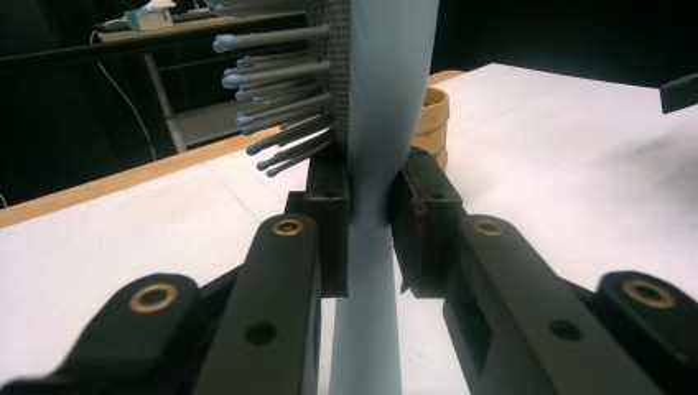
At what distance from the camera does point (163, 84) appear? 148.9 centimeters.
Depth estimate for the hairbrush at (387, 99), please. 8.2 centimeters.
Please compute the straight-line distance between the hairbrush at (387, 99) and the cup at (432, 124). 19.4 centimeters.
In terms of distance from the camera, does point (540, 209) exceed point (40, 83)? No.
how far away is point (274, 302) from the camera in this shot 5.8 centimeters.
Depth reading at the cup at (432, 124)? 26.6 centimeters.
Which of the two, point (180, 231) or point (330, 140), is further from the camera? Point (180, 231).
